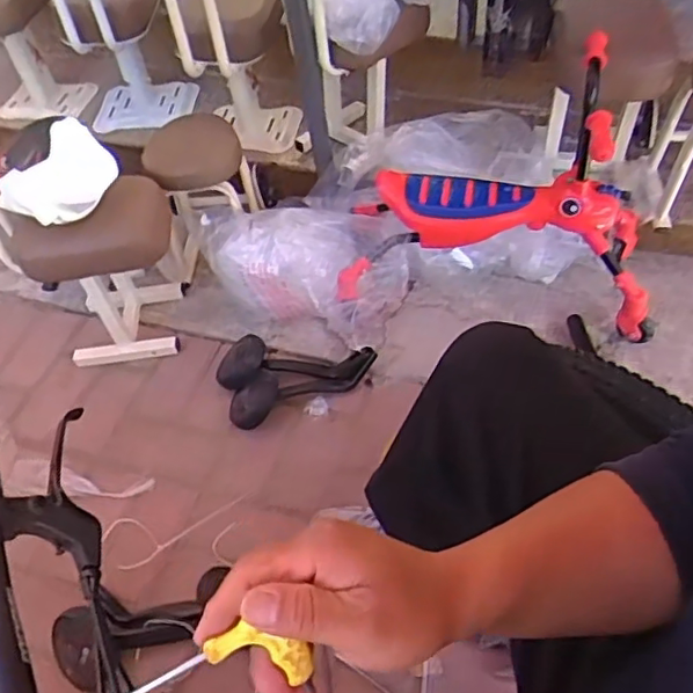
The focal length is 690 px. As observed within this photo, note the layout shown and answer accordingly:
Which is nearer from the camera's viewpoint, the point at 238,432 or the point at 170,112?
the point at 238,432

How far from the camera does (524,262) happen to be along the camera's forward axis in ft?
4.291

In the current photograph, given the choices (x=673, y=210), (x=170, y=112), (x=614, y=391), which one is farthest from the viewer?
(x=170, y=112)

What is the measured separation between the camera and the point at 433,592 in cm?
35.9

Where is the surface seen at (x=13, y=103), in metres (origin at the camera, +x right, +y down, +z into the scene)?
(-0.815, -0.594, 1.686)

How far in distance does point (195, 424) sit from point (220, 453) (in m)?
0.083

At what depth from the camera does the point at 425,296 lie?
138.2cm

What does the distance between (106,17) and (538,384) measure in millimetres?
1197

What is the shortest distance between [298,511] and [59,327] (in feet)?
2.213

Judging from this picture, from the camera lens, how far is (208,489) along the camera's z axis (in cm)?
113.8

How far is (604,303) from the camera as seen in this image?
1304 mm

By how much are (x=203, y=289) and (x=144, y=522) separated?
0.518m

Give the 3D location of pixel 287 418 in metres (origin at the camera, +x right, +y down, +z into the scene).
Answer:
(-0.103, 0.128, 1.215)

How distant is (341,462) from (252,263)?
0.387 meters

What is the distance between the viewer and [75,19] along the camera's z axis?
4.417 feet

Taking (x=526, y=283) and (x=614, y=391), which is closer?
(x=614, y=391)

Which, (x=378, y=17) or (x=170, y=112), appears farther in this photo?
(x=170, y=112)

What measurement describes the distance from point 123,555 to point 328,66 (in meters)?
0.927

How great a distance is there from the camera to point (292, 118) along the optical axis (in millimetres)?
1600

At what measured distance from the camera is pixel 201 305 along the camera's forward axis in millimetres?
1409

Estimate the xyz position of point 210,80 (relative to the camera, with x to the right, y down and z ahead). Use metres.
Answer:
(-0.336, -0.657, 1.703)

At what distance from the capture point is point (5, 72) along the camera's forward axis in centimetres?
180.9

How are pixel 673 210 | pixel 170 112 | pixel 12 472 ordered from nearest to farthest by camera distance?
pixel 12 472 < pixel 673 210 < pixel 170 112
